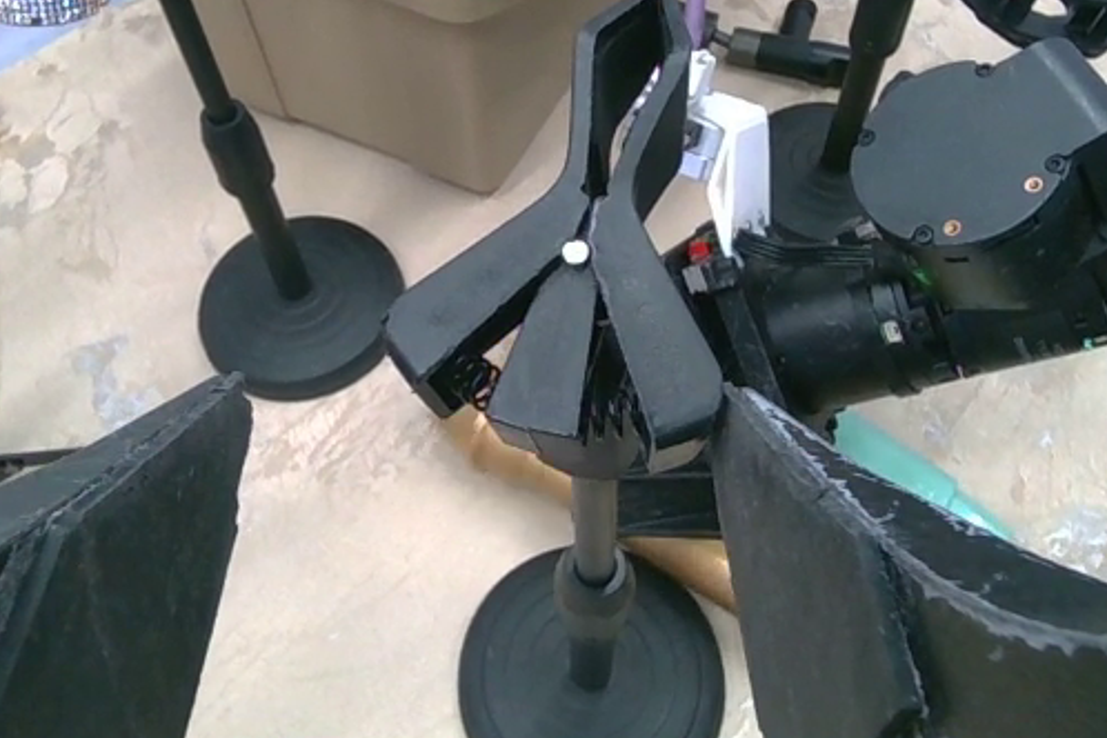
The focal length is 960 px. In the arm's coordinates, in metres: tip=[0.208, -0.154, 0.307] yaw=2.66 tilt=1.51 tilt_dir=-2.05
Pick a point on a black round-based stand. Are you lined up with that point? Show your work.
Black round-based stand: at (305, 343)
Going straight down, the gripper lands at: (481, 402)
Gap right in the picture ~ -0.126 m
Gap up in the picture ~ 0.189 m
Picture right, in the arm's axes = (cos(yaw), sin(yaw)) = (cos(2.66), sin(2.66)) = (-0.886, 0.463)
Picture up, in the arm's axes = (-sin(yaw), cos(yaw)) = (-0.463, -0.886)
Move = gap right * picture right + gap up * picture up = -0.126 * (-0.886, 0.463) + 0.189 * (-0.463, -0.886) = (0.024, -0.226) m
Goal = tip + move = (0.208, -0.154) + (0.024, -0.226) = (0.232, -0.380) m
Distance to move = sqrt(0.024**2 + (-0.226)**2) = 0.227 m
Lined up (within 0.02 m)? 0.227 >= 0.02, so no
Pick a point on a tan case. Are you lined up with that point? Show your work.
Tan case: at (383, 47)
Going straight down, the gripper lands at: (481, 402)
Gap right in the picture ~ -0.079 m
Gap up in the picture ~ 0.300 m
Picture right, in the arm's axes = (cos(yaw), sin(yaw)) = (cos(2.66), sin(2.66)) = (-0.886, 0.463)
Picture up, in the arm's axes = (-sin(yaw), cos(yaw)) = (-0.463, -0.886)
Move = gap right * picture right + gap up * picture up = -0.079 * (-0.886, 0.463) + 0.300 * (-0.463, -0.886) = (-0.069, -0.302) m
Goal = tip + move = (0.208, -0.154) + (-0.069, -0.302) = (0.139, -0.456) m
Distance to move = sqrt((-0.069)**2 + (-0.302)**2) = 0.310 m
Lined up (within 0.02 m)? 0.310 >= 0.02, so no
